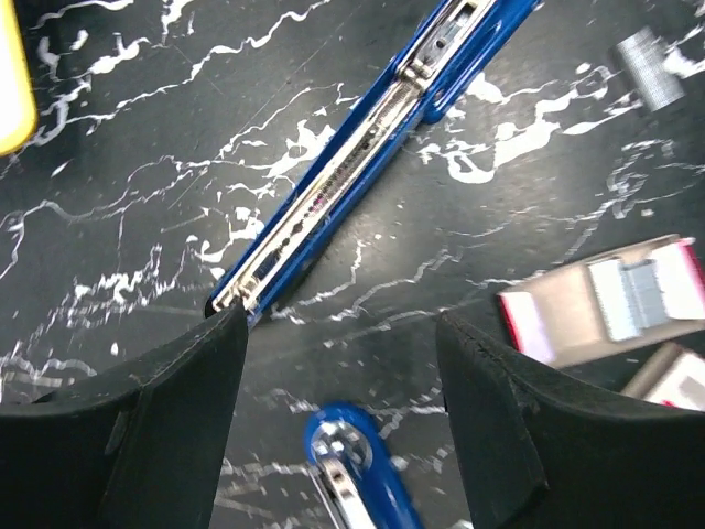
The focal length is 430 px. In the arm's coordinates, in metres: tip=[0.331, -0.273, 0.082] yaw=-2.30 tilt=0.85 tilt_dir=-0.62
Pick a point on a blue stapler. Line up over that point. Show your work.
Blue stapler: pixel (456, 41)
Spot straight below the gripper: (357, 302)
Error right in the picture ~ 0.044 m
Error up in the picture ~ 0.112 m
Picture right, in the arm's axes = (cos(yaw), sin(yaw)) = (cos(-2.30), sin(-2.30)) = (-0.666, -0.746)
Picture up, in the arm's axes = (-sin(yaw), cos(yaw)) = (0.746, -0.666)
Move = error right * picture right + error up * picture up = 0.044 * (-0.666, -0.746) + 0.112 * (0.746, -0.666) = (0.054, -0.107) m
Target = tip + move = (0.331, -0.273) + (0.054, -0.107) = (0.385, -0.380) m
Distance to move = sqrt(0.054**2 + (-0.107)**2) = 0.120 m
Lined up to begin with (within 0.02 m)? 0.120 >= 0.02, so no
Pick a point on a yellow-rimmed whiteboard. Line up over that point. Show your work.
Yellow-rimmed whiteboard: pixel (18, 110)
Spot straight below the gripper: (357, 302)
Error right in the picture ~ -0.158 m
Error up in the picture ~ 0.091 m
Picture right, in the arm's axes = (cos(yaw), sin(yaw)) = (cos(-2.30), sin(-2.30)) = (-0.666, -0.746)
Picture up, in the arm's axes = (-sin(yaw), cos(yaw)) = (0.746, -0.666)
Move = error right * picture right + error up * picture up = -0.158 * (-0.666, -0.746) + 0.091 * (0.746, -0.666) = (0.173, 0.057) m
Target = tip + move = (0.331, -0.273) + (0.173, 0.057) = (0.504, -0.216) m
Distance to move = sqrt(0.173**2 + 0.057**2) = 0.182 m
Lined up to begin with (within 0.02 m)? 0.182 >= 0.02, so no
